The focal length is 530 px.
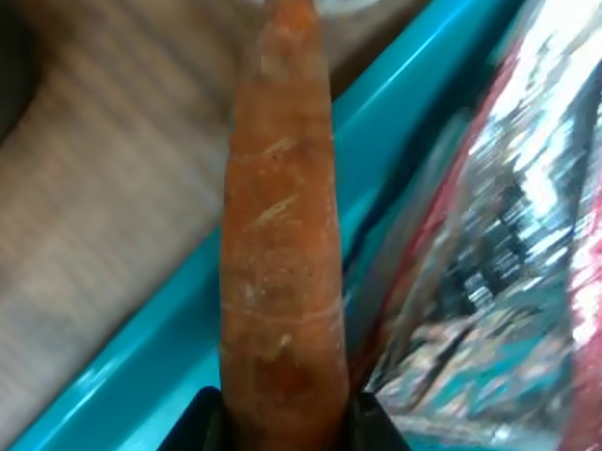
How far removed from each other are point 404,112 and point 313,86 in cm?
2.4

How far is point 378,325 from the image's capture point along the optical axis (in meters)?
0.090

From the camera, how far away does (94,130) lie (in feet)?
0.339

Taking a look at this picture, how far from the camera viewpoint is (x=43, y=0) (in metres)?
0.099

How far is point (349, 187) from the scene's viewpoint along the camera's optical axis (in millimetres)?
96

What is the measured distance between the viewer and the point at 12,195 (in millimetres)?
106

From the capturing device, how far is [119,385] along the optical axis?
0.108 m

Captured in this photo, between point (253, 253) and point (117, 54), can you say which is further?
point (117, 54)

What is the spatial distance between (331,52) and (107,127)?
0.151ft

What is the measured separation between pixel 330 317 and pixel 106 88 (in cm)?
6.4

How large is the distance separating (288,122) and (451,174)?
0.087 feet

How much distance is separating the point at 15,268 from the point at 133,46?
0.052 metres

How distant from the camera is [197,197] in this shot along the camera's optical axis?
0.346ft

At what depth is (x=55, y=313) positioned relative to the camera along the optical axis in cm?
11.0

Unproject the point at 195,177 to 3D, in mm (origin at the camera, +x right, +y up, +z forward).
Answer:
(-21, 10, 105)

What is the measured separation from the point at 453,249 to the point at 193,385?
0.063 m

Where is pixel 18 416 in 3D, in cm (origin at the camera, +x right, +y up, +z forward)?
(-6.3, -4.2, 11.5)

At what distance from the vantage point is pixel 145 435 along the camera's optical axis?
0.114m

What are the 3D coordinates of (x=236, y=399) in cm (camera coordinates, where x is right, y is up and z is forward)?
(-0.9, -2.5, 7.5)

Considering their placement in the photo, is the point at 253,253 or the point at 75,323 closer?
the point at 253,253

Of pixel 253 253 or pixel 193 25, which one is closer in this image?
pixel 253 253
